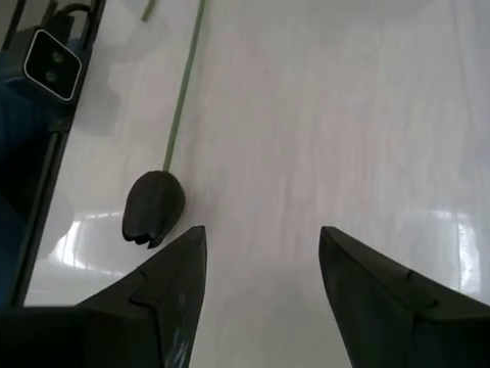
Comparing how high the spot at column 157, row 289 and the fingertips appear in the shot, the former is lower.
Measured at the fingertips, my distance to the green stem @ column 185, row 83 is 182 millimeters.
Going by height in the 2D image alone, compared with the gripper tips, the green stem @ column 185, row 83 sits higher.
